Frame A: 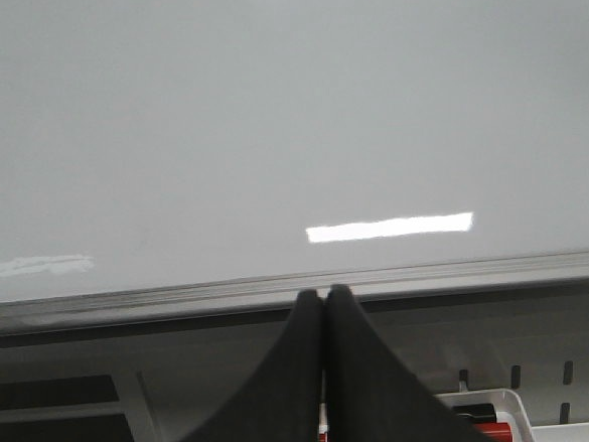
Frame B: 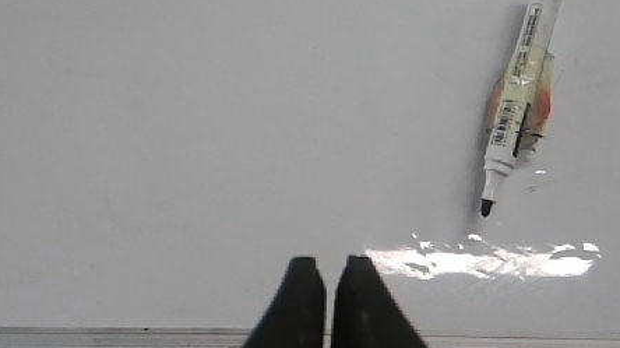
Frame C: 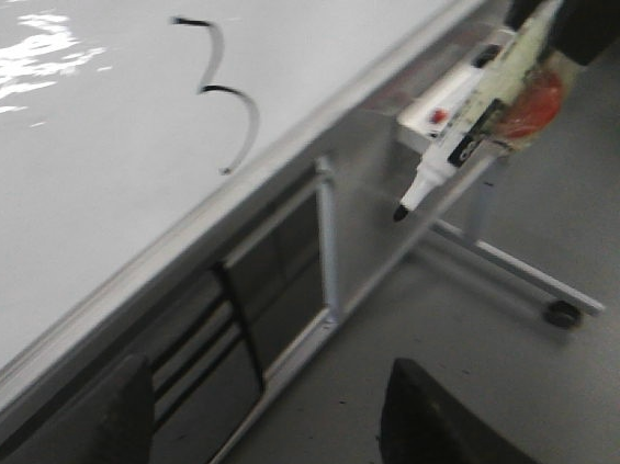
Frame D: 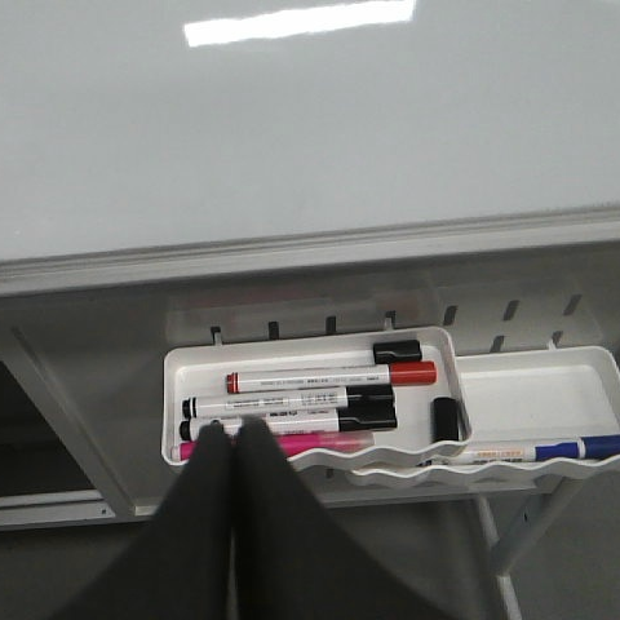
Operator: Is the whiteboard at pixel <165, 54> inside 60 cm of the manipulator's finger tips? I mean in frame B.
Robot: Yes
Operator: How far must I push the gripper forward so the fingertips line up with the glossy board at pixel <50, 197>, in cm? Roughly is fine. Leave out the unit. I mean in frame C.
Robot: 19
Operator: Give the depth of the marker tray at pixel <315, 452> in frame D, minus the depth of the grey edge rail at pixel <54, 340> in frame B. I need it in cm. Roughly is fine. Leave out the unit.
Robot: 8
